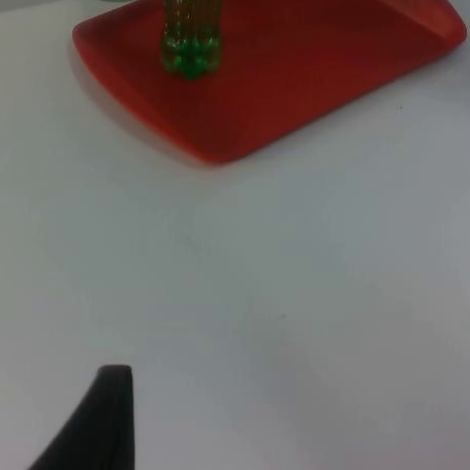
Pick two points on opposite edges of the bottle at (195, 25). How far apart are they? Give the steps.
Physical size ≈ 5.2 cm
Opposite edges: (165, 25), (219, 26)
Apparent size = √((219 − 165)² + (26 − 25)²) = 54 px
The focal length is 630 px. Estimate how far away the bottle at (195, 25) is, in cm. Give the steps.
Depth = focal length × physical size / apparent size = 630 × 5.2 / 54 = 60.7 cm
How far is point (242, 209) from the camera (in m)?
0.531
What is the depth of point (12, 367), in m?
0.439
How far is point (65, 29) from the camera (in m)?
0.703
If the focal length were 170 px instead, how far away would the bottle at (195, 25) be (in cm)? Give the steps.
Depth = focal length × physical size / apparent size = 170 × 5.2 / 54 = 16.4 cm
